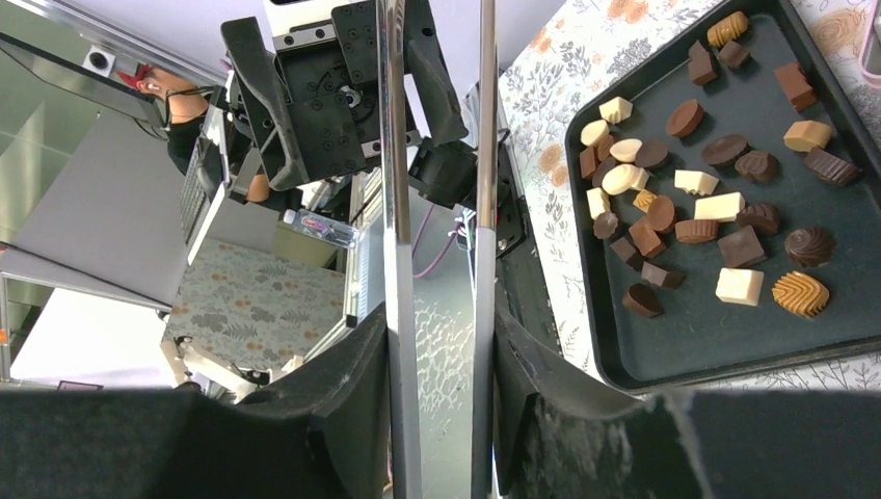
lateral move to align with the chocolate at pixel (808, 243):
26 cm to the right
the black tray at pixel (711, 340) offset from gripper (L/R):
22 cm to the right
